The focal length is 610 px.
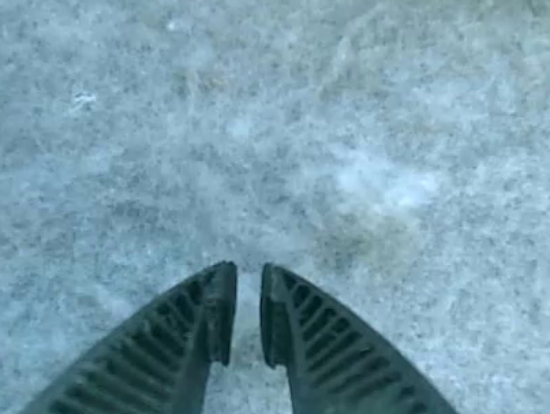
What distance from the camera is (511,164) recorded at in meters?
0.136

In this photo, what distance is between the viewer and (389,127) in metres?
0.138

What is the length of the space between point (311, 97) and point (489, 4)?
4.7 cm

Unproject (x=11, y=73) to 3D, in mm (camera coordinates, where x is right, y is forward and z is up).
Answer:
(-61, 142, 31)

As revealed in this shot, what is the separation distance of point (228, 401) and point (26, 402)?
4.3 cm

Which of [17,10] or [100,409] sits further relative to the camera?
[17,10]

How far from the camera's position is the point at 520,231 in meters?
0.135

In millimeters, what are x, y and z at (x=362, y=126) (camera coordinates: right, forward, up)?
(20, 138, 18)

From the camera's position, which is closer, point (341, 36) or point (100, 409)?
point (100, 409)

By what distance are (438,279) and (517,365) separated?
0.024m

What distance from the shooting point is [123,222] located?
0.454ft

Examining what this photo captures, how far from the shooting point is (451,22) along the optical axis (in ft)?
0.457

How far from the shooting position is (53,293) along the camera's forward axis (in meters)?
0.138

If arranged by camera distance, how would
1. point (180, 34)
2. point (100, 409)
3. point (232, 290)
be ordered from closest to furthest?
1. point (100, 409)
2. point (232, 290)
3. point (180, 34)

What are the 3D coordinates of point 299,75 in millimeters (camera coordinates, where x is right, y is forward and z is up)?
(6, 140, 30)

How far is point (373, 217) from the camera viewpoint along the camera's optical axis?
0.136 metres

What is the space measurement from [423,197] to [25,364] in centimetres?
9.4

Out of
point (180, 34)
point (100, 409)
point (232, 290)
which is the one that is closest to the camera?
point (100, 409)

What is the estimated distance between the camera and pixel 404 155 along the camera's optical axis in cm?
13.7

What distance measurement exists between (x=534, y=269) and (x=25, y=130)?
11.8 centimetres

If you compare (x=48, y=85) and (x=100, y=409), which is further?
(x=48, y=85)

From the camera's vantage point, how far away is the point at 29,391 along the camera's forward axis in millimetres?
137
